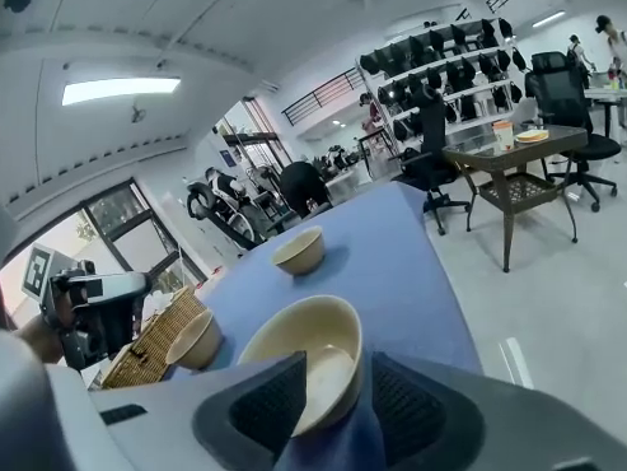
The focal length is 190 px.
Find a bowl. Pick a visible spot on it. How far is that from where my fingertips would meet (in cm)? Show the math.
Where the fingertips would meet: pixel (327, 353), depth ≈ 10.7 cm
Bowl: pixel (299, 256), depth ≈ 31.0 cm
Forward = object depth − fingertip depth = 31.0 − 10.7 = 20.3 cm
Right of the fingertips ≈ -5.9 cm
Down from the fingertips ≈ -6.4 cm
Distance = √(forward² + right² + down²) = √(20.3² + (-5.9)² + (-6.4)²) = 22.1 cm
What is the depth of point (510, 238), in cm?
80.6
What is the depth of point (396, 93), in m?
1.692
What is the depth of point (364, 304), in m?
0.212
